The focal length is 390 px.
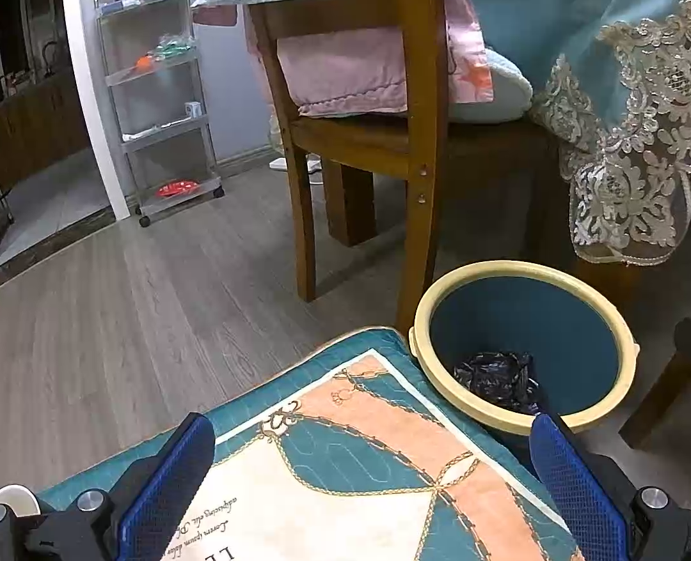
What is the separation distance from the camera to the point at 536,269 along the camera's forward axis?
1.583 feet

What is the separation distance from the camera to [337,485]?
12.34 inches

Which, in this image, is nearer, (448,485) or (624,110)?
(448,485)

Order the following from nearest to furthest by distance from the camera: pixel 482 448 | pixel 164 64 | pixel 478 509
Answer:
1. pixel 478 509
2. pixel 482 448
3. pixel 164 64

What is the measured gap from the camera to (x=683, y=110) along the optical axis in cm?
27.1

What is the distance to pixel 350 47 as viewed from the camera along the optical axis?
0.438 m

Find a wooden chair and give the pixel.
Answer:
(414, 102)

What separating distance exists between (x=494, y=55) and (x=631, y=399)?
641mm

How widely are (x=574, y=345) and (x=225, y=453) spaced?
0.454 metres

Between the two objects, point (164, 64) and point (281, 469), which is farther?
point (164, 64)

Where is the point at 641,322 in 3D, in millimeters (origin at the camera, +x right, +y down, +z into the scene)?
(692, 86, 731)

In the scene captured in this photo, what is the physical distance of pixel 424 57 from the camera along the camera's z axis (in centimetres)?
37.5

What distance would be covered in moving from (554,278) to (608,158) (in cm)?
17.7

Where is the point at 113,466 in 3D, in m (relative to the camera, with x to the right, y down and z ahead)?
(-0.247, 0.186, 0.325)

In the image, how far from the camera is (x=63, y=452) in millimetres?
584

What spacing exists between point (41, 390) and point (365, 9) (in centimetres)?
100.6

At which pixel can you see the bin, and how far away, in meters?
[523, 333], 0.533 meters

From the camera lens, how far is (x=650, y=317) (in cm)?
73.8

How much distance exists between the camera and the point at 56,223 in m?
1.548
